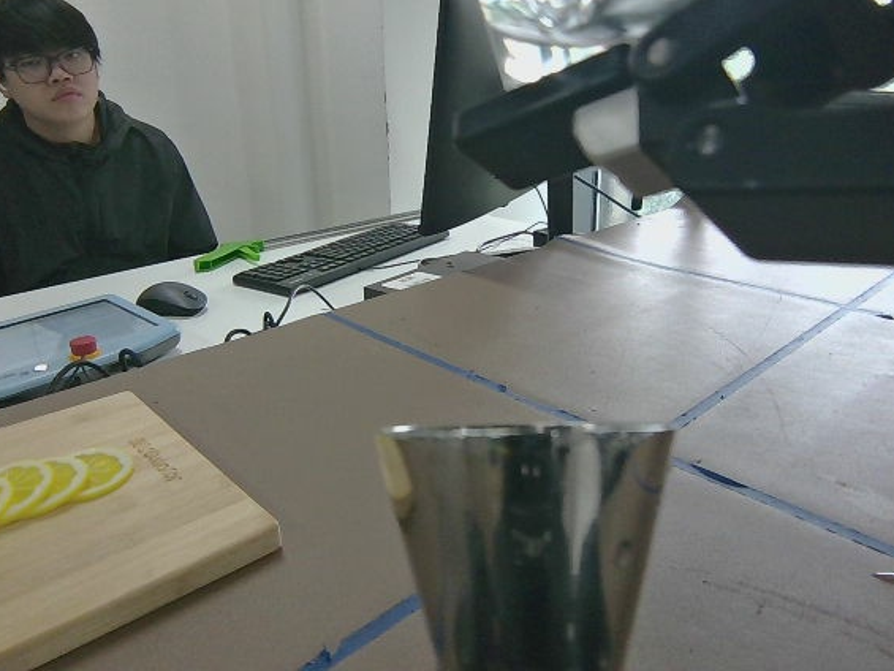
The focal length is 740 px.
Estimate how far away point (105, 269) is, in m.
1.504
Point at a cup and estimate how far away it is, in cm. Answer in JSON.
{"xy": [524, 537], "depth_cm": 11.9}
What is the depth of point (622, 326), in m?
0.747
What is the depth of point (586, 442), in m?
0.117
